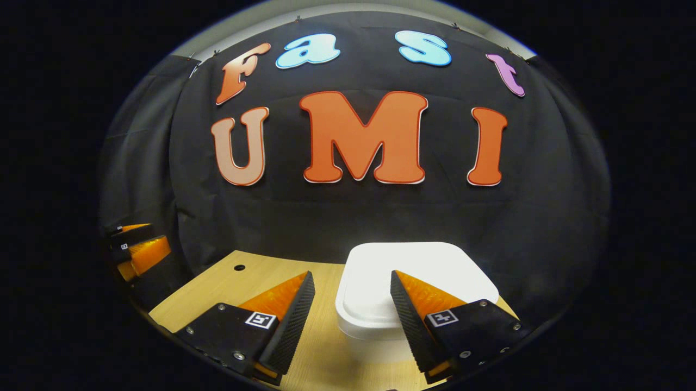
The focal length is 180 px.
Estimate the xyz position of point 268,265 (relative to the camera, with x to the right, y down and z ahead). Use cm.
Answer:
(-31.5, 28.7, 58.2)

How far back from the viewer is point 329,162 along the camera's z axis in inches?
17.63

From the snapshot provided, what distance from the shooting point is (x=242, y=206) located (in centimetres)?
54.1

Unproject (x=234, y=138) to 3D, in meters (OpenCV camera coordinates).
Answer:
(-0.372, -0.227, 0.440)

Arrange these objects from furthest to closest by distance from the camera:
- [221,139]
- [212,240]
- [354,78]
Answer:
[212,240], [221,139], [354,78]

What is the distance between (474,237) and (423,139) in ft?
1.494

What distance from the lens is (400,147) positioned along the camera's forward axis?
0.414 meters

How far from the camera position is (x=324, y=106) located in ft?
1.252

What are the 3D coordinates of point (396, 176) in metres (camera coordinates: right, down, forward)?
(0.125, -0.074, 0.449)

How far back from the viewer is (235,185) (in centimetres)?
51.0

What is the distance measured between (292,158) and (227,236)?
515mm

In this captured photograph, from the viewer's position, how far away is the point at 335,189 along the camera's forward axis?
0.484 meters

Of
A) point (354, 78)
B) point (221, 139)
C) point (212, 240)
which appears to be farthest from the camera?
point (212, 240)

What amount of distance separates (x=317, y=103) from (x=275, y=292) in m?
0.455

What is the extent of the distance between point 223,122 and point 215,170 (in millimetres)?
204

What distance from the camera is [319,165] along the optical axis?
45.5cm

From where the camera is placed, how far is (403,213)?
1.641 feet

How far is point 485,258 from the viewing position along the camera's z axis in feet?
1.827

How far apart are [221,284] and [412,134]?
2.682 ft

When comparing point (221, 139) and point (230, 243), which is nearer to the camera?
point (221, 139)

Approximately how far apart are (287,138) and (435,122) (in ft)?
1.319

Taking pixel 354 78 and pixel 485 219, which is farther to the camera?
pixel 485 219

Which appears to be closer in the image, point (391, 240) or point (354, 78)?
point (354, 78)
